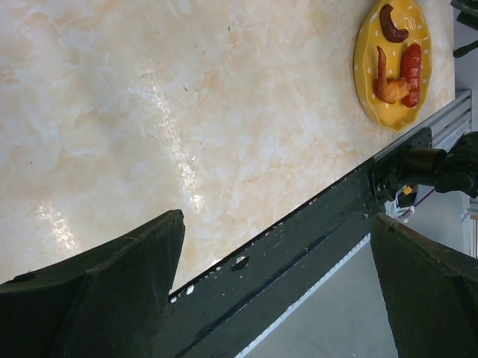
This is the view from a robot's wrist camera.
Q1. how far ahead of the gripper tips is the red sausage near (x=412, y=55) along its axis
[centimetres] Tell me briefly.
A1. 37.4 centimetres more.

Q2. In order to align with the red sausage near (x=412, y=55), should the arm translate left or right? Answer in a sentence.
A2. Pretty sure it's right.

Q3. teleop check: sideways distance from claw to the dark curled sausage near (x=395, y=35), in centimetres? Tell me briefly.
A3. Close to 17.2 centimetres to the right.

Q4. What distance lies between the yellow plate near (x=395, y=115) and the tips of the gripper, in centimetres? Tell me briefly.
A4. Close to 42.4 centimetres.

Q5. Along the approach direction, how far must the gripper still advance to reach the dark curled sausage near (x=395, y=35), in centimetres? Tell me briefly.
A5. Around 36.9 centimetres to go.

